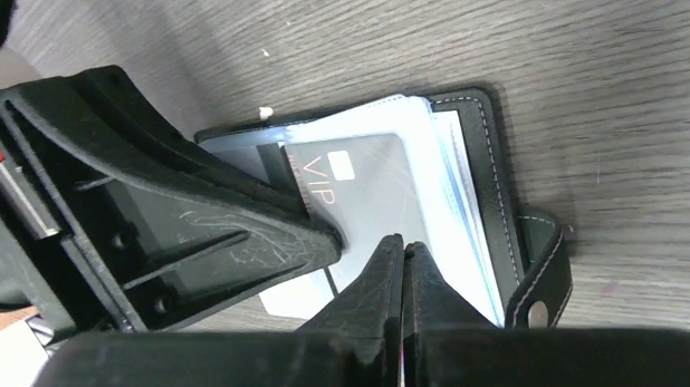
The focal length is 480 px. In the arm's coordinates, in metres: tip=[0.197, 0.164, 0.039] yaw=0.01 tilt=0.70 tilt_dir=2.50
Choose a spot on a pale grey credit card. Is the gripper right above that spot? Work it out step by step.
Pale grey credit card: pixel (352, 170)
Spot straight below the gripper: (440, 220)
Error right in the image ≈ -0.037 m
Error up in the image ≈ 0.010 m
Image right, in the arm's axes = (cos(yaw), sin(yaw)) = (cos(0.01), sin(0.01)) = (1.000, 0.010)
Image up, in the arm's axes = (-sin(yaw), cos(yaw)) = (-0.010, 1.000)
Move = error right × image right + error up × image up = -0.037 × (1.000, 0.010) + 0.010 × (-0.010, 1.000) = (-0.037, 0.010) m
New position = tip + move = (0.197, 0.164) + (-0.037, 0.010) = (0.160, 0.174) m
Distance to move = √((-0.037)² + 0.010²) = 0.038 m
Lined up (within 0.02 m)? 0.038 ≥ 0.02, so no
